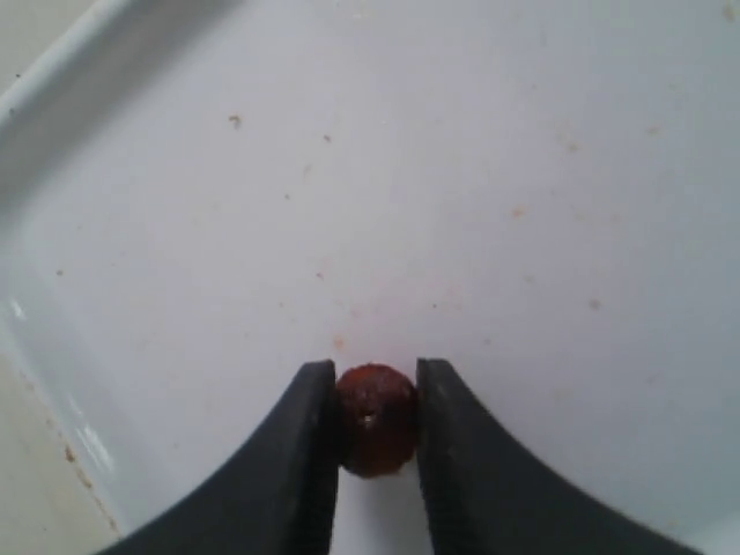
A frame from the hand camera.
From this photo, how wide is the single reddish-brown date located at 376,420 in inches? Answer in a sentence. -> The breadth of the single reddish-brown date located at 376,420 is about 0.5 inches.
What does the single reddish-brown date located at 376,420 measure lengthwise in inches? Answer in a sentence. -> End to end, the single reddish-brown date located at 376,420 spans about 0.8 inches.
How far from the camera would you say the single reddish-brown date located at 376,420 is in inches? Answer in a sentence. -> The distance between the lens and the single reddish-brown date located at 376,420 is 4.0 inches.
